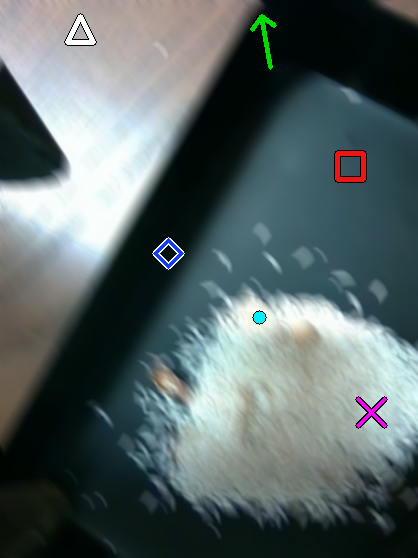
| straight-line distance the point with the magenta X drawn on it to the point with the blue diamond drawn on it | 4.7 inches. |
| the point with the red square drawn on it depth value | 8.2 inches. |
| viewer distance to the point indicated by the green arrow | 7.3 inches. |
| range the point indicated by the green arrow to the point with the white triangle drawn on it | 4.2 inches. |
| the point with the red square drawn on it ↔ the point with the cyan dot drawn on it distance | 3.1 inches. |
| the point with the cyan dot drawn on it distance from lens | 8.0 inches. |
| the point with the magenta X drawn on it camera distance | 7.5 inches. |
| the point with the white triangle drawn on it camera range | 9.4 inches. |
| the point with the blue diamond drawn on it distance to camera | 8.5 inches. |
